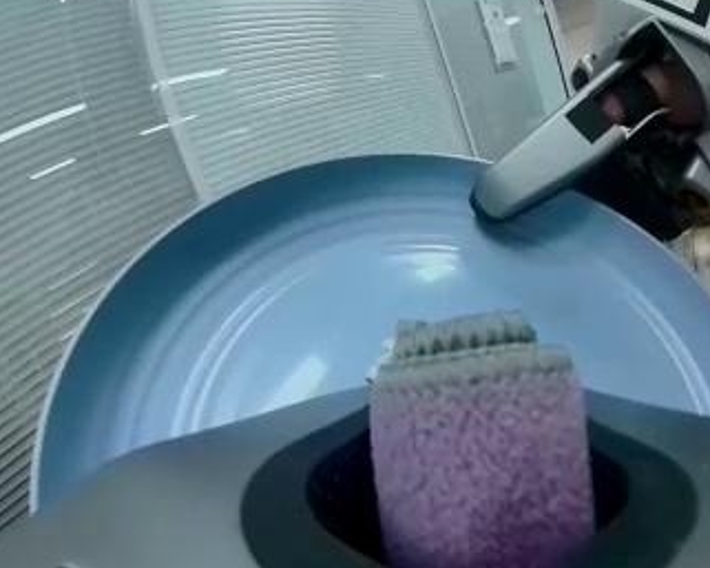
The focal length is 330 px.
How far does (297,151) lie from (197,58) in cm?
33.8

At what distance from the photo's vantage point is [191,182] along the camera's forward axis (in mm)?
729

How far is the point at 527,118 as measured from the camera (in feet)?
5.49

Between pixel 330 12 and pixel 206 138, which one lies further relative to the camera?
pixel 330 12

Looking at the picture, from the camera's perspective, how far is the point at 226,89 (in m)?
0.74

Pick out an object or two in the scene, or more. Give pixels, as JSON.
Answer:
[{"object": "plate", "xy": [277, 317]}, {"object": "cloth", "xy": [478, 471]}]

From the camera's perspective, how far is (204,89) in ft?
2.32

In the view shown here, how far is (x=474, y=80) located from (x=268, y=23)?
1016 millimetres

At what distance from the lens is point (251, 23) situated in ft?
2.40

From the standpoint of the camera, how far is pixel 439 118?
118.9cm

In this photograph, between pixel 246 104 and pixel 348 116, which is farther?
pixel 348 116

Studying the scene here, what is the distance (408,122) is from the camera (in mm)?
1090

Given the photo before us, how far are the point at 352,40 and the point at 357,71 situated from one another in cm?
11.0

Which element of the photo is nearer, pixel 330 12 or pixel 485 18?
pixel 330 12

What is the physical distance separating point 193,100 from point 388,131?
0.61 meters

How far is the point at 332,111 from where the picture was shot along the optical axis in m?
0.91

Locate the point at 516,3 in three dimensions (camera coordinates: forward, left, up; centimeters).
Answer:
(161.5, -102.2, 196.6)

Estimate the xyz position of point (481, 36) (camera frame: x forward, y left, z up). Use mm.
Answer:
(1327, -587, 1276)
